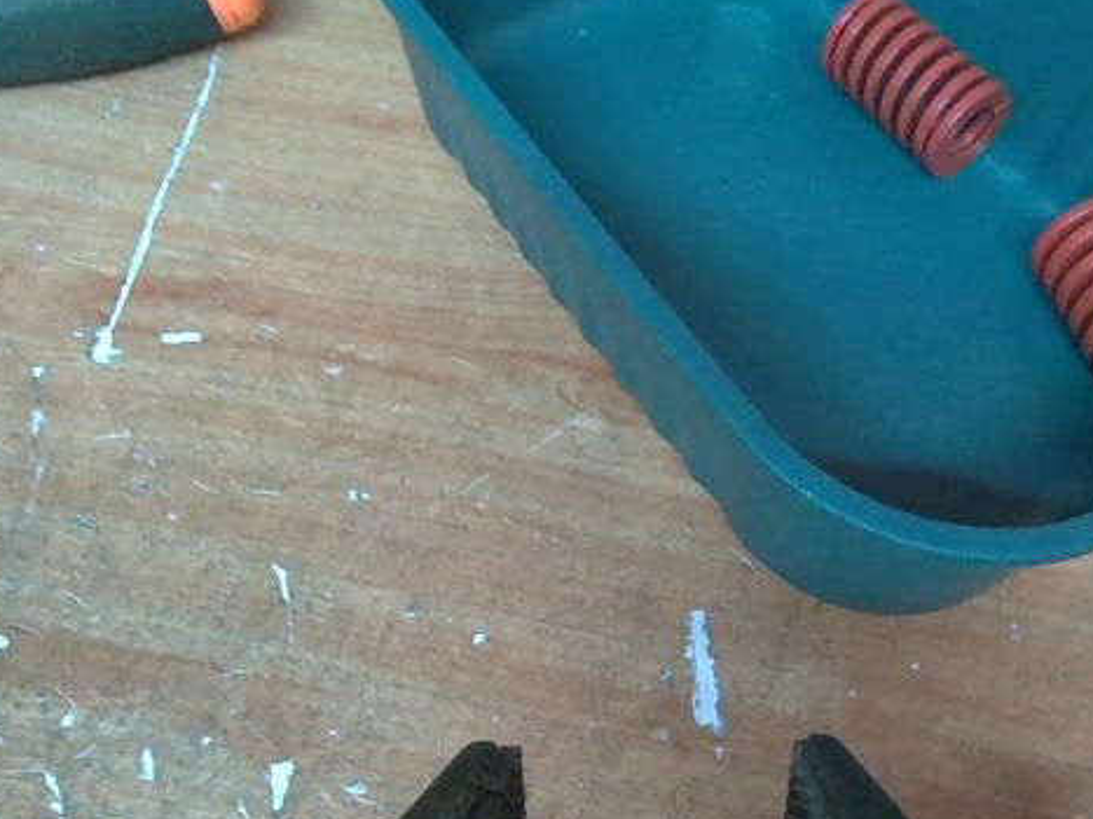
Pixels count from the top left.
How far apart, point to point, are the large spring at (888, 59) and the tray at (822, 312) (cm)? 8.1
Can u tell how long the large spring at (888, 59) is
Answer in cm. 5.9
